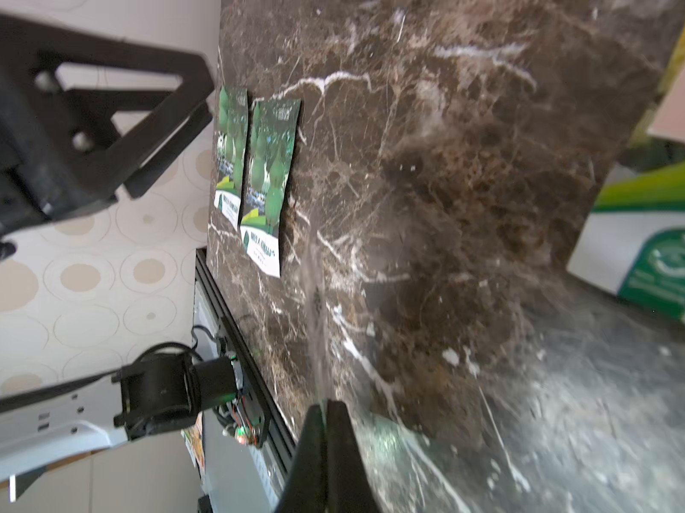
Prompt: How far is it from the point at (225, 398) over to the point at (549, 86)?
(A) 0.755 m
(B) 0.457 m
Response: B

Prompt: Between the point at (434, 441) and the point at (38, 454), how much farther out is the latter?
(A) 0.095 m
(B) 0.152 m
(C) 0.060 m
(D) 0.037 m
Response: A

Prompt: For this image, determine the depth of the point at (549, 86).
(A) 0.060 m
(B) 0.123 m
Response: B

